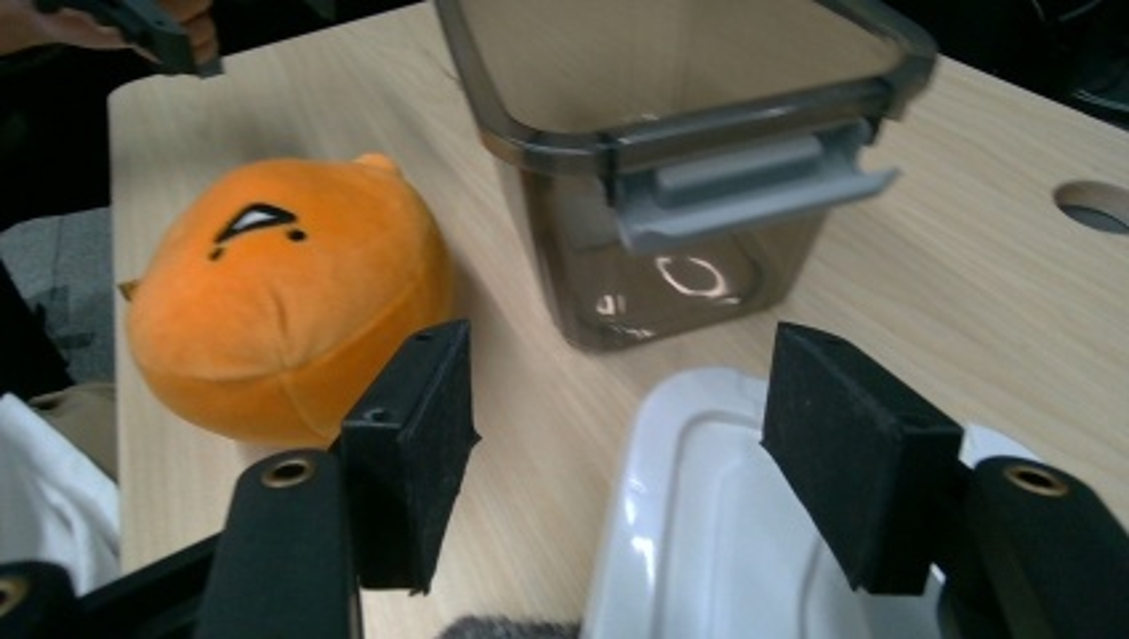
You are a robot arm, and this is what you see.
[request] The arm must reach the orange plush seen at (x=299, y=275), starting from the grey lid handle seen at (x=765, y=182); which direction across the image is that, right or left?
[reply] left
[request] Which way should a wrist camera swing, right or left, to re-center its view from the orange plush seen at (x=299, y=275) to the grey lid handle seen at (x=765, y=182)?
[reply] right
